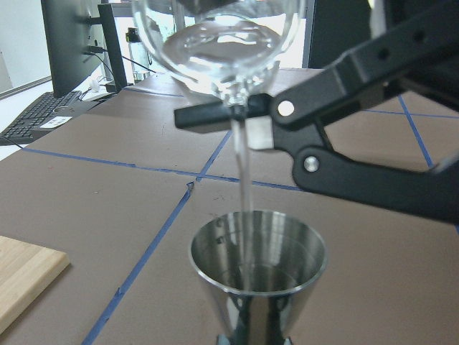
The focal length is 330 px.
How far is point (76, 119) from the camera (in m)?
0.83
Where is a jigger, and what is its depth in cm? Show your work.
Pixel: (257, 315)
Edges: (201, 277), (318, 277)
Size in pixels = 318 - 201 = 117 px
True size ≈ 5.5 cm
Depth = focal length * true size / size in pixels = 330 * 5.5 / 117 = 15.5 cm
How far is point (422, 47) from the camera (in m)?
0.09
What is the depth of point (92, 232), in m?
0.47
